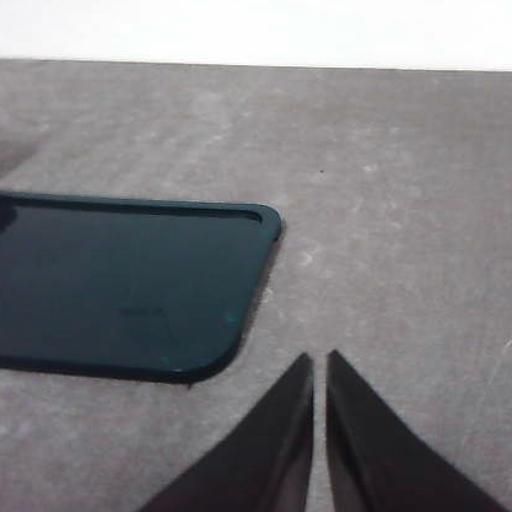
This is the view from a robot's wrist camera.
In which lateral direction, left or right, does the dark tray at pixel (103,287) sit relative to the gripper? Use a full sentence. With respect to the fingers, the dark tray at pixel (103,287) is located on the left.
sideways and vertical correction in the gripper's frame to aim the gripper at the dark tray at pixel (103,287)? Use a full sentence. The sideways and vertical offset from the gripper's axis to the dark tray at pixel (103,287) is 128mm left and 76mm down.
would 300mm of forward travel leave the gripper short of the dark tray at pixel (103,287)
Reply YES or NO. NO
